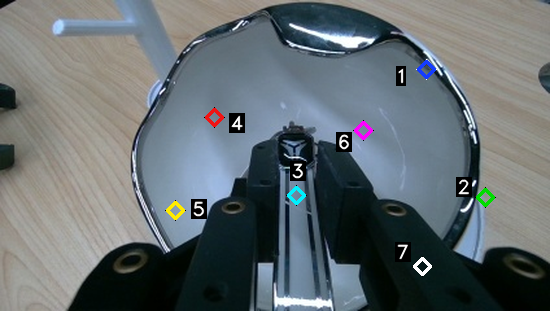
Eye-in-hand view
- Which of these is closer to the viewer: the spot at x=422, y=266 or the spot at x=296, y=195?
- the spot at x=422, y=266
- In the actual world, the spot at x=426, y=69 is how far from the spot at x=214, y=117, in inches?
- approx. 4.0 in
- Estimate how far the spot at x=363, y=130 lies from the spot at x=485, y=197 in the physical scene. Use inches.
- approx. 4.3 in
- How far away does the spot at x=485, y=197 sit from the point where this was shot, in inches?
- approx. 7.1 in
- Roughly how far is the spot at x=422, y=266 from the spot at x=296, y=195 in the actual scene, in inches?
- approx. 2.0 in
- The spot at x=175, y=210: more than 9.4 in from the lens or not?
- no
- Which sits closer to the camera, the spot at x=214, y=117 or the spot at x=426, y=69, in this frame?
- the spot at x=426, y=69
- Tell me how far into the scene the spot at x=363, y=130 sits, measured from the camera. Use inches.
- approx. 5.3 in
